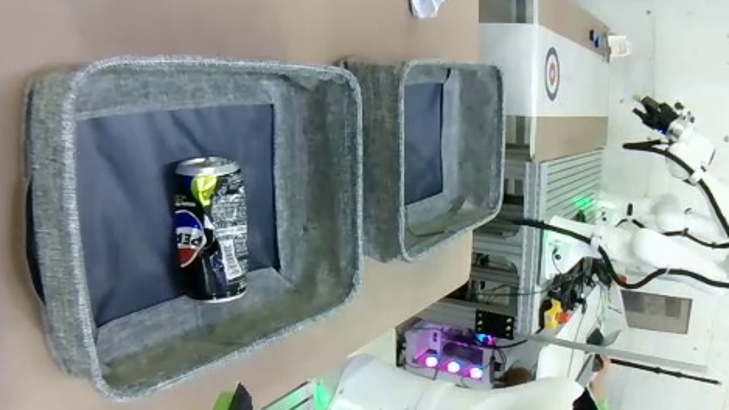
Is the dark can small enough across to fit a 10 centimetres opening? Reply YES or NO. YES.
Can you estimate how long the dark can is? 11.5 centimetres.
